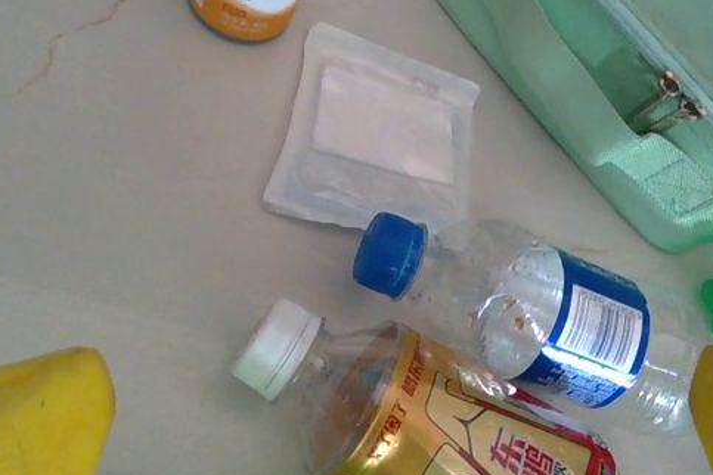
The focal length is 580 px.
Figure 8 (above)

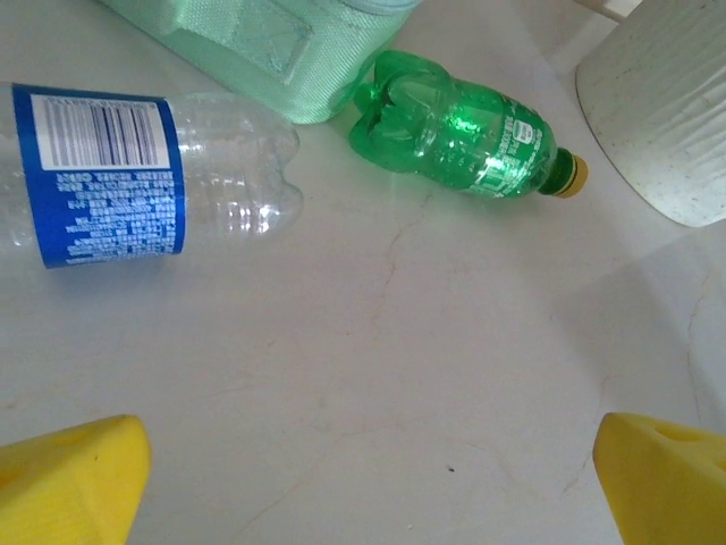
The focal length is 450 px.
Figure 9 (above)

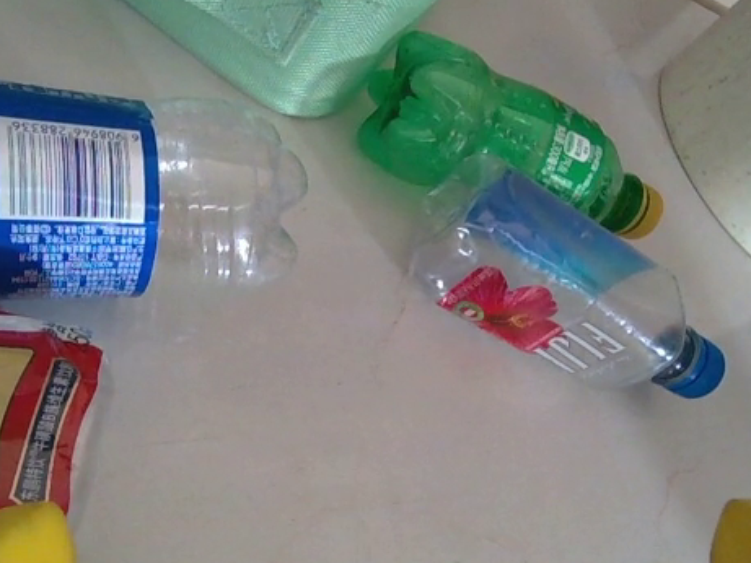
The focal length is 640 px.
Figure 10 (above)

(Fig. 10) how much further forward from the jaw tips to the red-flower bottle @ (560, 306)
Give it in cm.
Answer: 16.0 cm.
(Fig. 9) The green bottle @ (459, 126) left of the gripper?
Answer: No.
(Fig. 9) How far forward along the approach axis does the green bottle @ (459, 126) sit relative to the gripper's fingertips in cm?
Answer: 17.4 cm.
